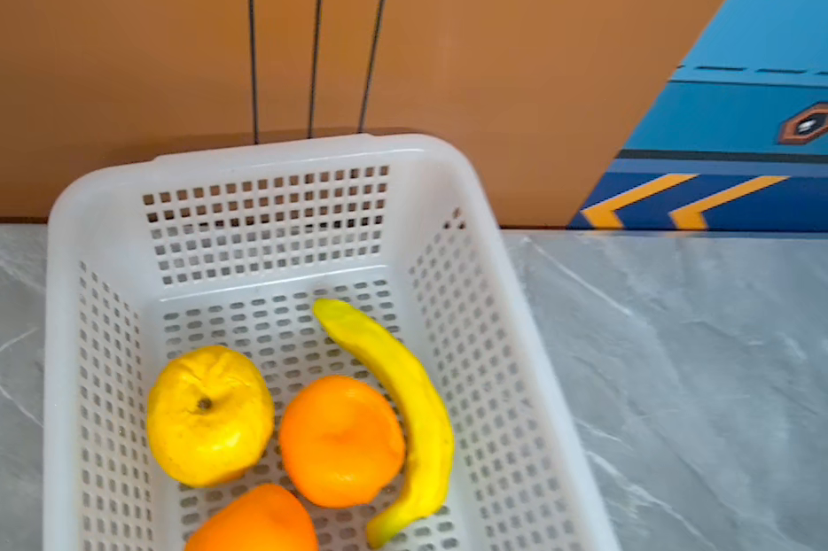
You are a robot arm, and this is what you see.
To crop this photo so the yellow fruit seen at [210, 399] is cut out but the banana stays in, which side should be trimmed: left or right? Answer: left
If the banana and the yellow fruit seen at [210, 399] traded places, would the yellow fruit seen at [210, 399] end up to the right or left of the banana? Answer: right
